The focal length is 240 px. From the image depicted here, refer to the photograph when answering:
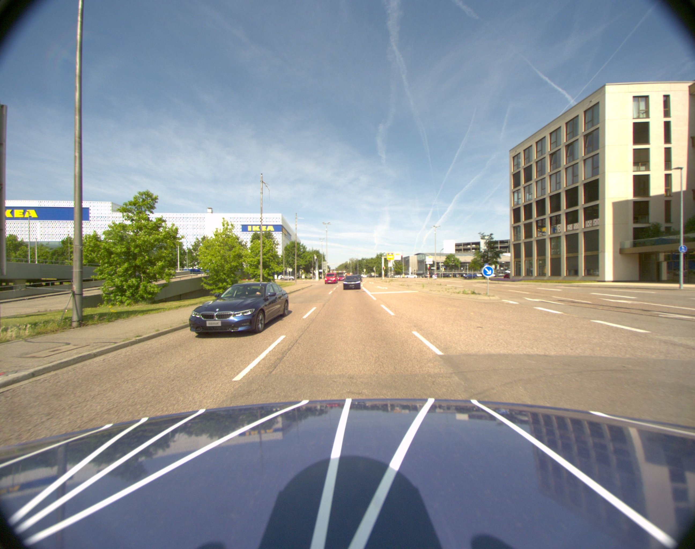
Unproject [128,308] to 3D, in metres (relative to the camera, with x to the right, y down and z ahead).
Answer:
(-12.54, 1.75, 13.87)

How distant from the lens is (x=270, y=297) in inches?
324

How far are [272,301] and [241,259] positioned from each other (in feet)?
66.4

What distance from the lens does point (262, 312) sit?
7.27 m

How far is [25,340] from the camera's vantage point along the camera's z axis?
6216mm

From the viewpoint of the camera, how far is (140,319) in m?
9.41

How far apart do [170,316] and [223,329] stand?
19.6ft

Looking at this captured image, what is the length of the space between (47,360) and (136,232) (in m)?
12.1

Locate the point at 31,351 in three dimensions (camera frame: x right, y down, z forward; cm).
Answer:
(-720, 167, 553)

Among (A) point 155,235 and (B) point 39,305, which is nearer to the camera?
(A) point 155,235

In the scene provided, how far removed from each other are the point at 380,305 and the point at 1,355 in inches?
506

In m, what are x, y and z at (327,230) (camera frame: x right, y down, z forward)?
(-5.26, -11.49, 60.29)

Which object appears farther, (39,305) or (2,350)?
(39,305)

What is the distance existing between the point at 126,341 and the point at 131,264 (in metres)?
10.1

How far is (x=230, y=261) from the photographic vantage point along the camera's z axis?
2623 centimetres

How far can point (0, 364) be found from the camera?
4.79 meters

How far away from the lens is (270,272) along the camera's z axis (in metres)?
38.6

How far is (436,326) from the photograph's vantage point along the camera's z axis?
26.5 ft

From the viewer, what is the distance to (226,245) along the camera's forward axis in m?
26.5

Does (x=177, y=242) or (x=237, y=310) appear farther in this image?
(x=177, y=242)

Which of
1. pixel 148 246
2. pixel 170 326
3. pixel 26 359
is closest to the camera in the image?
pixel 26 359

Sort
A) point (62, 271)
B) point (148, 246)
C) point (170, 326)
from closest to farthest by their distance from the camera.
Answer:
1. point (170, 326)
2. point (148, 246)
3. point (62, 271)

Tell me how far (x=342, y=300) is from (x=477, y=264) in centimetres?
5429
